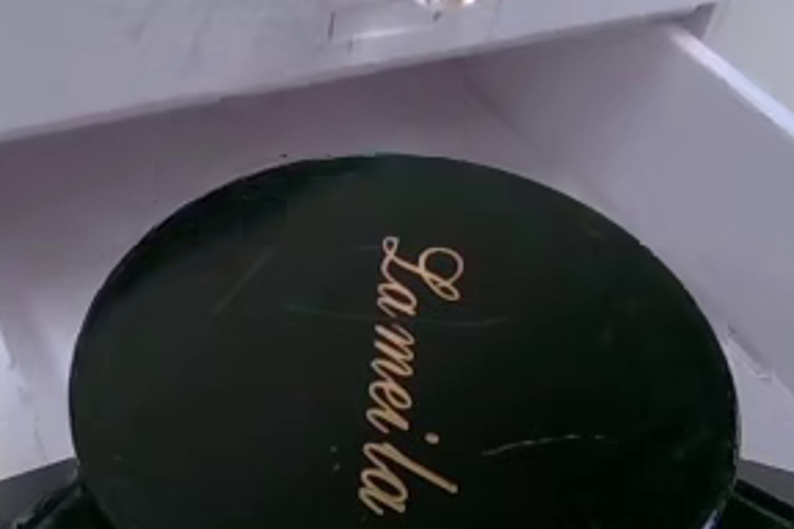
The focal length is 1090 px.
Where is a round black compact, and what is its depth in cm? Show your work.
Pixel: (406, 431)
Endpoints: (84, 477), (733, 423)
Size in pixels = sqrt((733 - 84)^2 + (477 - 423)^2) = 651 px
True size ≈ 4.8 cm
Distance from the camera = focal length * true size / size in pixels = 1090 * 4.8 / 651 = 8.0 cm
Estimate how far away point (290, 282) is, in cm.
8.9
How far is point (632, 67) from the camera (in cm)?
19.8
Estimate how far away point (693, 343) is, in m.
0.09
